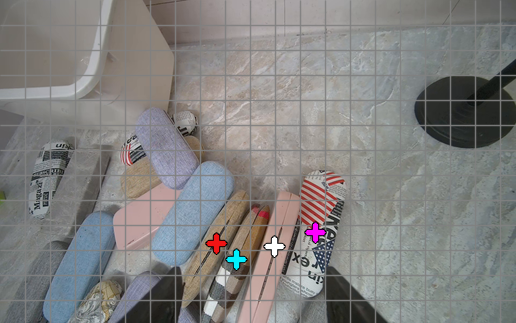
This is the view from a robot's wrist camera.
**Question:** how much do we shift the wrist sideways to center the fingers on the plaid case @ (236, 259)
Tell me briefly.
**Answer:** 0.7 in to the left to line up with the plaid case @ (236, 259).

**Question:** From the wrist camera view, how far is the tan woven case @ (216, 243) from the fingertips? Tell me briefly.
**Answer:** Roughly 5.9 in.

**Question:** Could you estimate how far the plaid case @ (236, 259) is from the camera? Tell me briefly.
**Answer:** Estimated at 8.8 in.

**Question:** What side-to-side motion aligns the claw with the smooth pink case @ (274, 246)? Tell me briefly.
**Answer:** 1.1 in to the right, more or less.

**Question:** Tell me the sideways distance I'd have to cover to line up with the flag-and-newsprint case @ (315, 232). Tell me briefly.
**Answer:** It's 3.3 in to the right.

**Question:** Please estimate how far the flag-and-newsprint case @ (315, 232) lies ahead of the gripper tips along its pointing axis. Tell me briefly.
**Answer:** 4.5 in.

